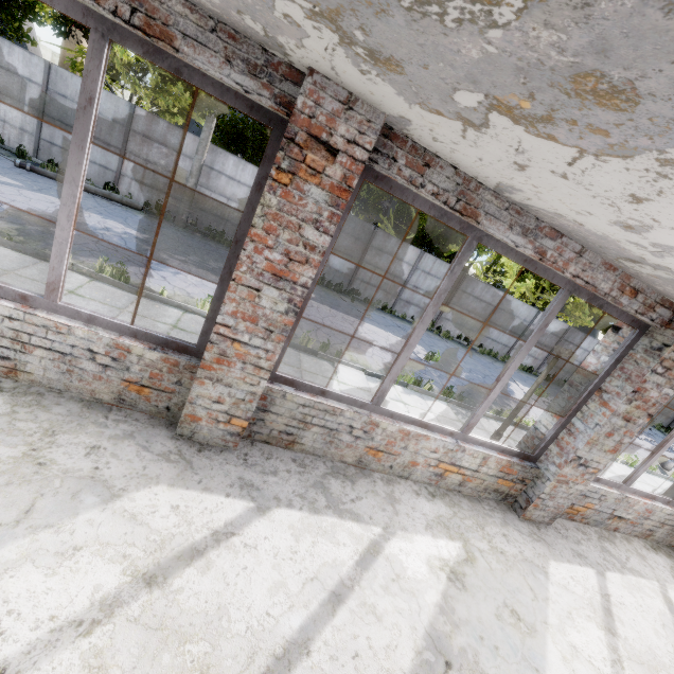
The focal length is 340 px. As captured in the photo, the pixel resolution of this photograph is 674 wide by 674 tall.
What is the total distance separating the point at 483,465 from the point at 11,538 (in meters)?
4.49

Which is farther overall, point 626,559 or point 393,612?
point 626,559

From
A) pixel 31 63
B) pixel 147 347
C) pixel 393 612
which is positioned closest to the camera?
pixel 393 612

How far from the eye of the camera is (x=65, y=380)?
10.0 ft

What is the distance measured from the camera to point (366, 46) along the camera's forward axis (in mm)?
1603

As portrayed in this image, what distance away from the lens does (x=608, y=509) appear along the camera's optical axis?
5.18 m

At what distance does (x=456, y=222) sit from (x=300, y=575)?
322 cm

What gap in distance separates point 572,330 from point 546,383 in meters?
3.93

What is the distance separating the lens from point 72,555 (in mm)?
2080

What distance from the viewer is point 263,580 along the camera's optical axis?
2.45m

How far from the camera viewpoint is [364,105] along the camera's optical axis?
2.34 meters

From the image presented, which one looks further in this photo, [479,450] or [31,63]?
[31,63]

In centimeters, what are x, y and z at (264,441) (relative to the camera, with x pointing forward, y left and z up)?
(366, 78, -113)

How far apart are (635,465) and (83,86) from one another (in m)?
18.9

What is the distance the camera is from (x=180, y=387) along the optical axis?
3246mm

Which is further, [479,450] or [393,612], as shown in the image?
[479,450]

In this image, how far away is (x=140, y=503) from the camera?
2535 mm

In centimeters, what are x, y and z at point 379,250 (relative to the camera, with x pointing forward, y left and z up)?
(1802, -228, 459)

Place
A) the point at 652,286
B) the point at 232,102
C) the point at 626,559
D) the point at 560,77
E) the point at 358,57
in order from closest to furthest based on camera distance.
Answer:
the point at 560,77, the point at 358,57, the point at 232,102, the point at 652,286, the point at 626,559

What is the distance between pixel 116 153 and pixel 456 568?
18.4m

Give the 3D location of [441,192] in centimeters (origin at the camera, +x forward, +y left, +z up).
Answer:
(286, -88, 122)

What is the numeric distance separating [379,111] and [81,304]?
6.79 metres

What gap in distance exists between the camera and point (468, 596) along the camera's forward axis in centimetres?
312
